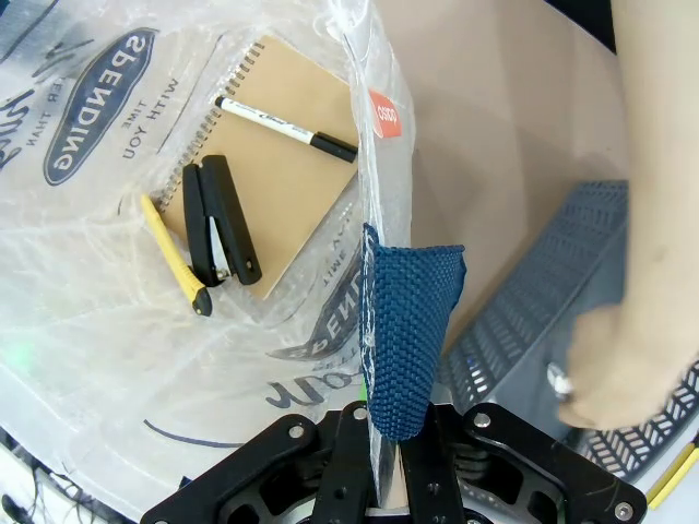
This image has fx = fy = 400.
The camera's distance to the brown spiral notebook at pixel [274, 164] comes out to 34cm.
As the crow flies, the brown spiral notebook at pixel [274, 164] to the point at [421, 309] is 29cm.
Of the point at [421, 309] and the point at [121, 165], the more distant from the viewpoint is the point at [121, 165].
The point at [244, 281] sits 34cm from the camera.
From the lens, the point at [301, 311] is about 38cm away.
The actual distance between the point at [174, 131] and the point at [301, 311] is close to 22cm.
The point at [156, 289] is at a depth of 34cm.
